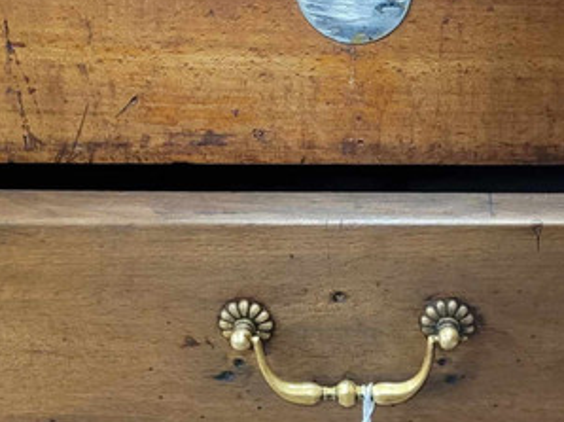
how long is the brass bail handle
Report lengths in centimeters. Reply in plain English. Answer: Measured along its longest side, the brass bail handle is about 12.5 cm.
